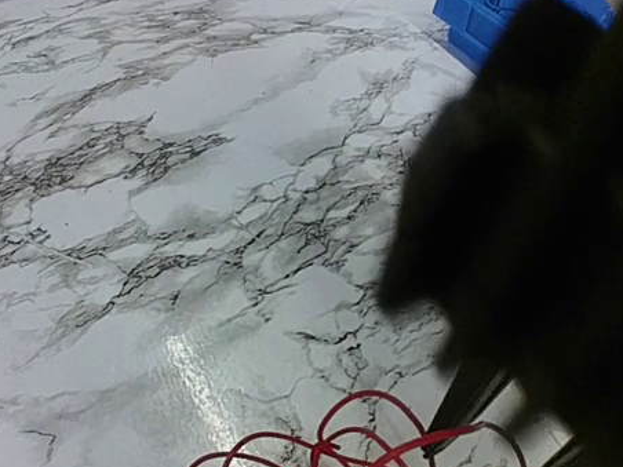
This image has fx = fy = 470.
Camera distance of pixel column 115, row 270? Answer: 8.3 in
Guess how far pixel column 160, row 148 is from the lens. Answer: 10.5 in
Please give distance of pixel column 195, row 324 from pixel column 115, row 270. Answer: 2.0 in
